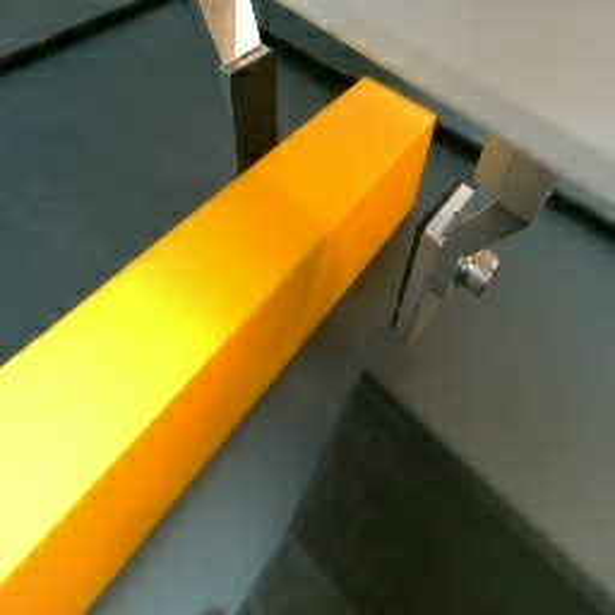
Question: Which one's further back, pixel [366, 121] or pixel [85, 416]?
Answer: Pixel [366, 121]

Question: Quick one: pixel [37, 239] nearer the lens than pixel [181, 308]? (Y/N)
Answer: N

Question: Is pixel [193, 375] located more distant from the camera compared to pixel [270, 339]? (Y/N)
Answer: N

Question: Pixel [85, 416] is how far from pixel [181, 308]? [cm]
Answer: Approx. 3.1 centimetres

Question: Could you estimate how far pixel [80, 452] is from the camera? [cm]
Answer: Approx. 8.3 centimetres

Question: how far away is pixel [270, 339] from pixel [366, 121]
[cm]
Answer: Approx. 8.2 centimetres

